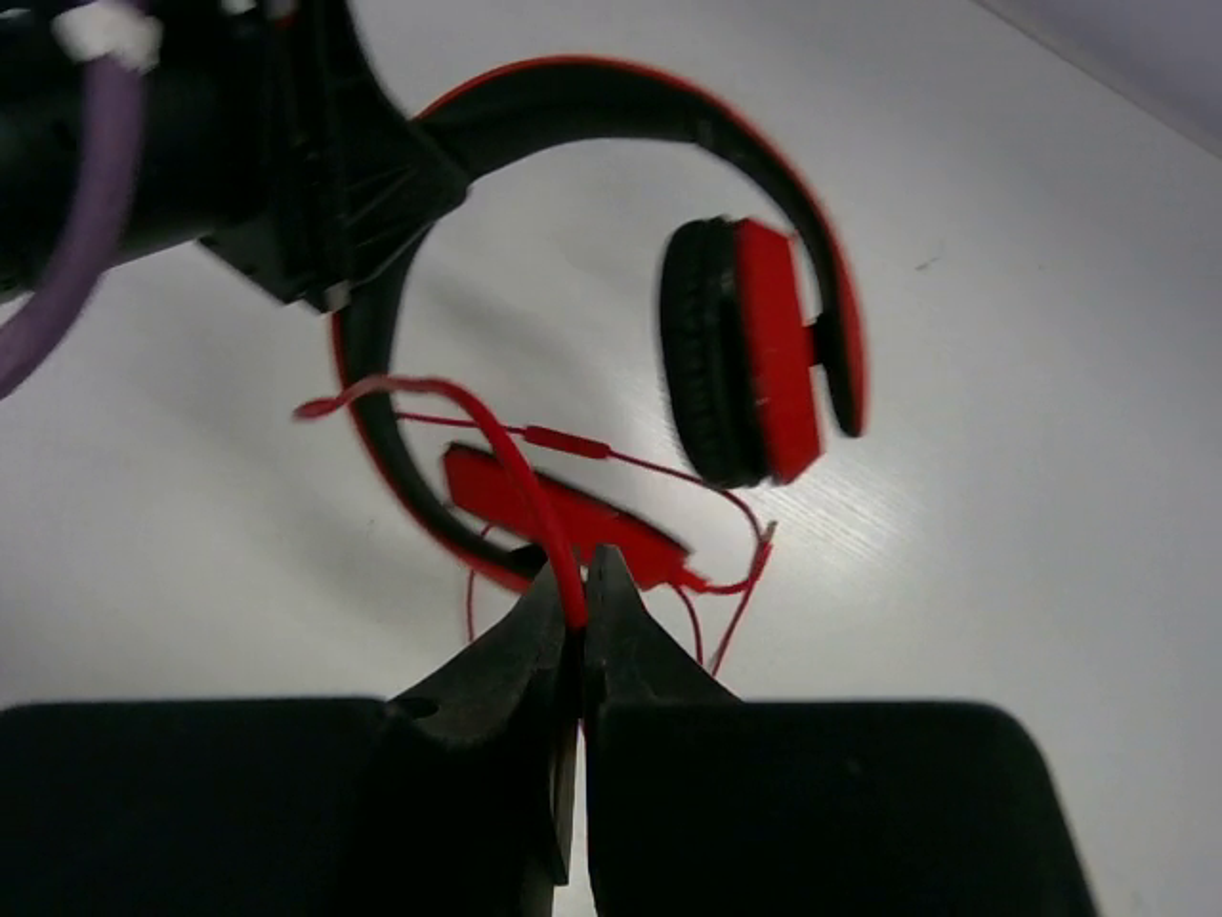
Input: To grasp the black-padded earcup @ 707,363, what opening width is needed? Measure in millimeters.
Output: roughly 24 mm
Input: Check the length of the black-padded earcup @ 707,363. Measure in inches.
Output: 3.2 in, roughly.
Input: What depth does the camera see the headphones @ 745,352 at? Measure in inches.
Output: Looks like 8.5 in.
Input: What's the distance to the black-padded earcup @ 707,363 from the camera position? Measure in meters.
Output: The black-padded earcup @ 707,363 sits about 0.217 m away.
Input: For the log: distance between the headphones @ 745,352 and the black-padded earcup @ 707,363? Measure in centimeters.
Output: Close to 1.1 cm.
